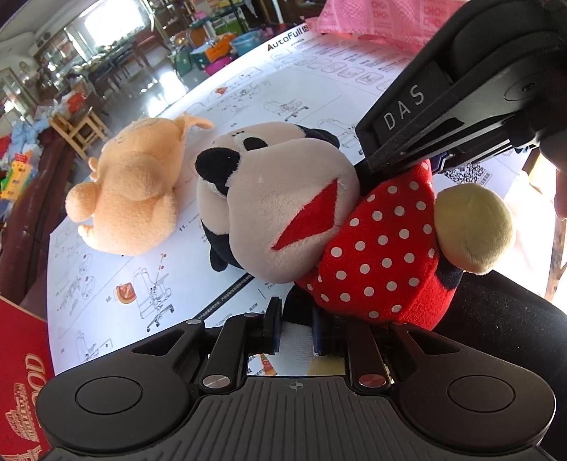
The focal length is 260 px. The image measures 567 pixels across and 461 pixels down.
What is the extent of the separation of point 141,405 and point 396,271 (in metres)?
0.094

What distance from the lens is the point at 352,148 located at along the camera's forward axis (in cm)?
26.1

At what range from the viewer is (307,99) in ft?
1.087

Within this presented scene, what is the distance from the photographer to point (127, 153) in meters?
0.224

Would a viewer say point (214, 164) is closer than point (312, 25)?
Yes

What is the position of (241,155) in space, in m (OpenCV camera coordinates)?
(-0.021, -0.034, 0.100)

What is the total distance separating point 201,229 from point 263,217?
0.183 m

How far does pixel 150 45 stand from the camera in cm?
318.4

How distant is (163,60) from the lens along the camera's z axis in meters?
3.006

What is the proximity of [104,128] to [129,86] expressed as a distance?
63.82 inches

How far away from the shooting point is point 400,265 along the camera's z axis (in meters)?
0.095

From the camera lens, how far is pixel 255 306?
205mm

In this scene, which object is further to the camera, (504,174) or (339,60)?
(339,60)

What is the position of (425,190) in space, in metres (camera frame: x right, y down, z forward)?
(0.050, -0.020, 0.093)

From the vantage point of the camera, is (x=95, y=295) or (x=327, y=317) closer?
(x=327, y=317)

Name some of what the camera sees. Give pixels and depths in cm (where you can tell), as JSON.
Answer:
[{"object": "paper-covered table", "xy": [149, 294], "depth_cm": 24.2}, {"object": "orange bear plush", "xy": [131, 199]}, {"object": "mouse plush", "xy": [284, 213], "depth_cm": 9.9}]

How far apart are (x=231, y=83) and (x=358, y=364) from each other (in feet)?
1.680

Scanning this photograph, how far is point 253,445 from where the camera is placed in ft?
0.132
